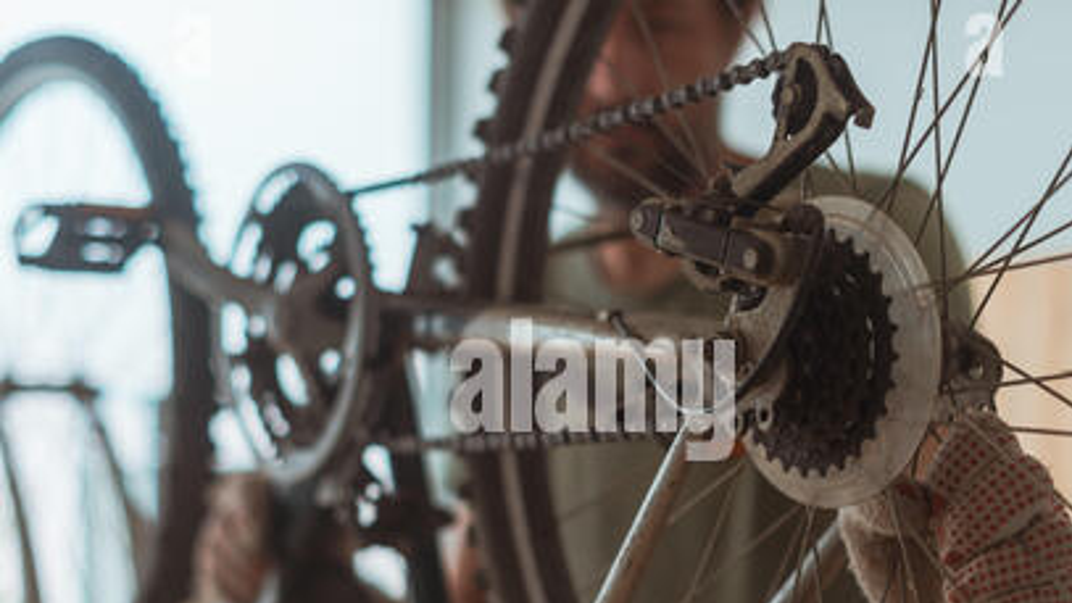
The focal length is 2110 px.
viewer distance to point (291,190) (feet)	5
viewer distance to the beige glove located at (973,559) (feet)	4
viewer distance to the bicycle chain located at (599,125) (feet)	4
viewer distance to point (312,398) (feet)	5
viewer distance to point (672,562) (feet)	5
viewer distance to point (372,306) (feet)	5
